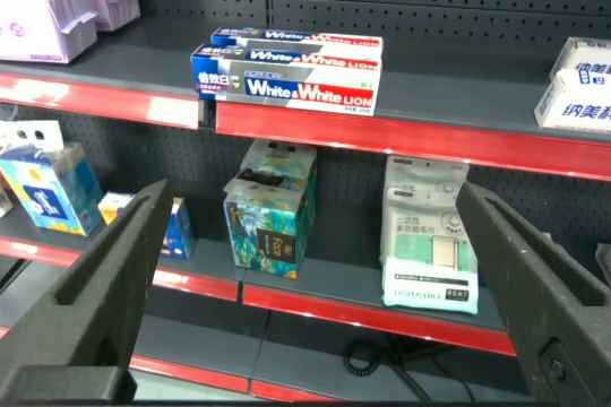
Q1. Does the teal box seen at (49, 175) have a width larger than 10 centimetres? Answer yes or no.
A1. Yes

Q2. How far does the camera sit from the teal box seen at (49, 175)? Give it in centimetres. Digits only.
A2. 70.0

